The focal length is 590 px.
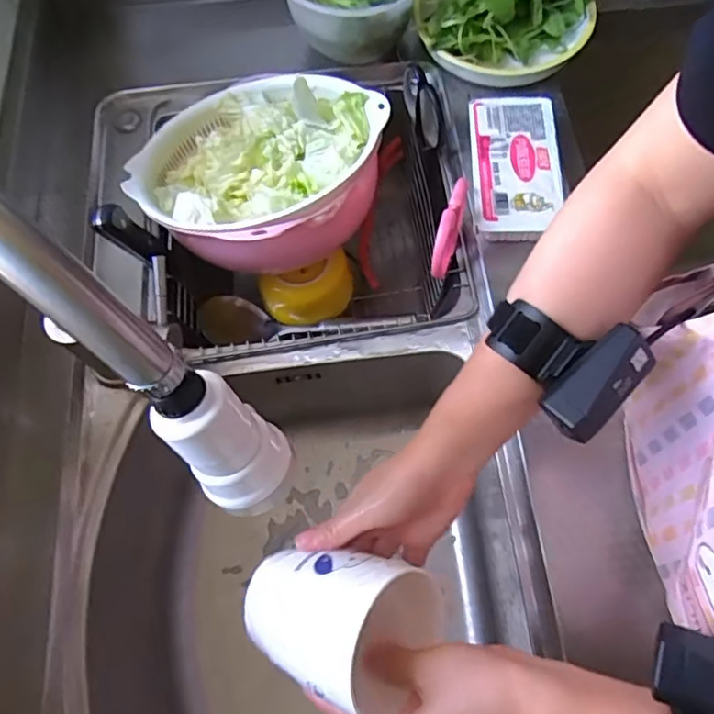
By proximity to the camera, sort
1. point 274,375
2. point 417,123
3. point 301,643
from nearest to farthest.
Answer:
point 301,643, point 274,375, point 417,123

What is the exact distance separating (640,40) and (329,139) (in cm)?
43.3

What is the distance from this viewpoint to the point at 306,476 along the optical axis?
0.707 meters

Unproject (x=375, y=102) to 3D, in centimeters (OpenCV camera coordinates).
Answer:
(2.1, -25.3, 57.9)

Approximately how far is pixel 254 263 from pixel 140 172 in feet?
0.507

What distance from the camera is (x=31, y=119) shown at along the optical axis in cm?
69.8

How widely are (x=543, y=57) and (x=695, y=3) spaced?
0.728 feet

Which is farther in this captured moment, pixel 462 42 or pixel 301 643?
pixel 462 42

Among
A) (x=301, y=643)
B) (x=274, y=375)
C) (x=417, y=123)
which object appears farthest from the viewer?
(x=417, y=123)

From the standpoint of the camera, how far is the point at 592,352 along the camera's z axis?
0.336 meters

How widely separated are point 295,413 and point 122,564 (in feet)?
0.824

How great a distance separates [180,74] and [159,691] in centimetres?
74.1

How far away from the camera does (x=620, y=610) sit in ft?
1.650

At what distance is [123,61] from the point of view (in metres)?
0.763

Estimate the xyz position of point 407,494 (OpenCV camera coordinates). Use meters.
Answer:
(0.034, 0.085, 0.367)

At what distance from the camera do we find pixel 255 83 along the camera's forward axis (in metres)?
0.649

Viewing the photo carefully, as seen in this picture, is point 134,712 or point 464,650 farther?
point 134,712

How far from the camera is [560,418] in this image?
32.6 centimetres

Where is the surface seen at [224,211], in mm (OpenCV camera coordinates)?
(-119, -135, 549)

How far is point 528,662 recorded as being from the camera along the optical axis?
331 mm

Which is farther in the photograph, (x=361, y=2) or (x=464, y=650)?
(x=361, y=2)

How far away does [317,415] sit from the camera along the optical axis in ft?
2.250

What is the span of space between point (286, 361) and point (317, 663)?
0.970ft
